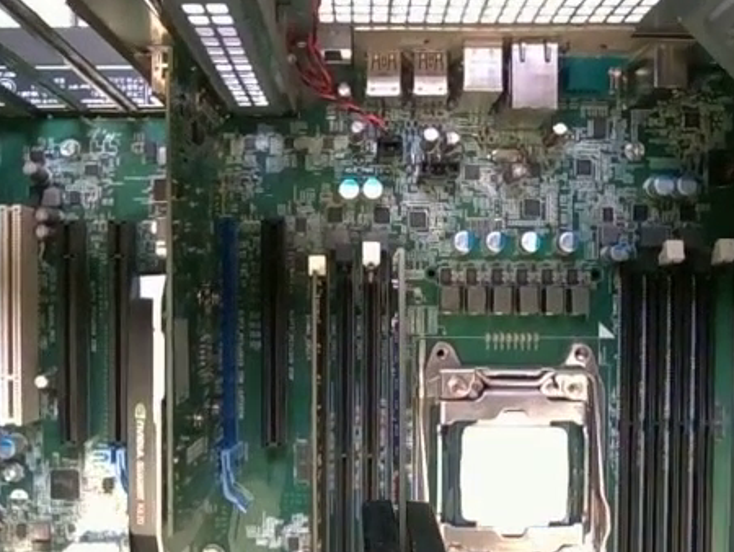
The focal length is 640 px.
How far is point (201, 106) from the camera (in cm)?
22.0
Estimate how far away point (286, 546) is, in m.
0.26
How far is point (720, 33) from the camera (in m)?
0.20
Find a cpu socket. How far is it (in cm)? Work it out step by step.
Pixel: (511, 448)
Endpoints: (423, 460), (604, 453)
Size in pixels = √((604 − 423)² + (460 − 453)²) = 181 px
Actual size ≈ 7.2 cm
Depth = focal length × actual size ÷ size in pixels = 640 × 7.2 ÷ 181 = 25.5 cm
